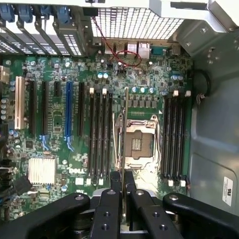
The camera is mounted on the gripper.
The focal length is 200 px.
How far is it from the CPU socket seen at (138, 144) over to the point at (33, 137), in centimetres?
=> 17.7 centimeters.
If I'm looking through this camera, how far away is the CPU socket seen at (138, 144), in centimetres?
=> 33.3 centimeters.
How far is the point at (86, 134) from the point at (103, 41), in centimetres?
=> 15.2 centimeters.
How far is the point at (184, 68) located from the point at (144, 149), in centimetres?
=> 15.1 centimeters.
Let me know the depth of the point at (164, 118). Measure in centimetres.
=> 33.4 centimeters.
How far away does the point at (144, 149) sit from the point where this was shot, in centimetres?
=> 33.4 centimeters.
